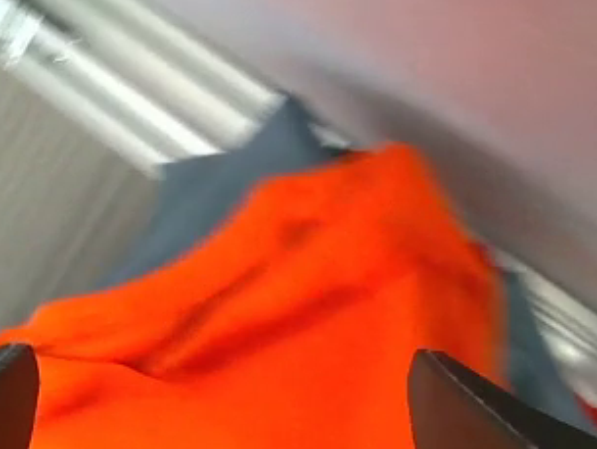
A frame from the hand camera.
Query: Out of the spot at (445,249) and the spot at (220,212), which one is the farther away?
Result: Of the spot at (445,249) and the spot at (220,212), the more remote from the camera is the spot at (220,212).
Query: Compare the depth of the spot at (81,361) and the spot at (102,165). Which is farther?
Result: Of the spot at (81,361) and the spot at (102,165), the one with the larger depth is the spot at (102,165).
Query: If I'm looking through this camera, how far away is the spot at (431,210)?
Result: The range from the camera to the spot at (431,210) is 19.9 centimeters.
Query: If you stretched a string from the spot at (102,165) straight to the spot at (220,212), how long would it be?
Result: The Euclidean distance from the spot at (102,165) to the spot at (220,212) measures 17.6 centimeters.
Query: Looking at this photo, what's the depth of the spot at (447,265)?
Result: The distance from the camera to the spot at (447,265) is 19.7 centimeters.
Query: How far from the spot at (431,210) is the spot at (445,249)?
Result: The spot at (445,249) and the spot at (431,210) sit about 1.1 centimeters from each other.
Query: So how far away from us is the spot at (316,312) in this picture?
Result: Seen from the camera, the spot at (316,312) lies at a depth of 20.5 centimeters.
